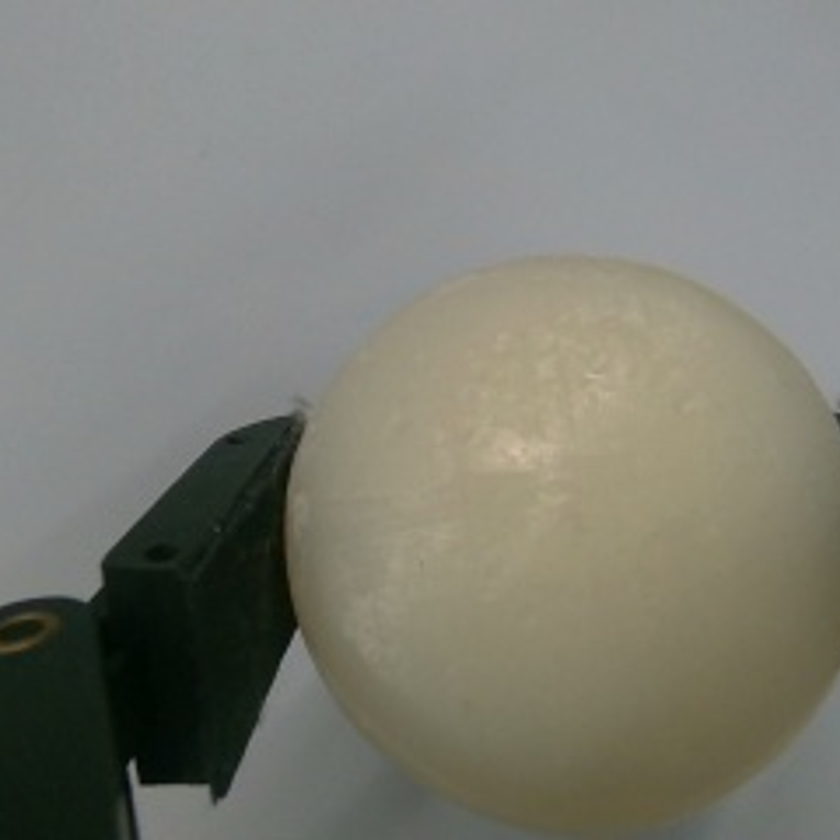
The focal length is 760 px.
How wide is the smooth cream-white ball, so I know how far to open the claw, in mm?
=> Just about 60 mm.
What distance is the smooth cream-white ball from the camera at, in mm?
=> Roughly 73 mm from the viewpoint.
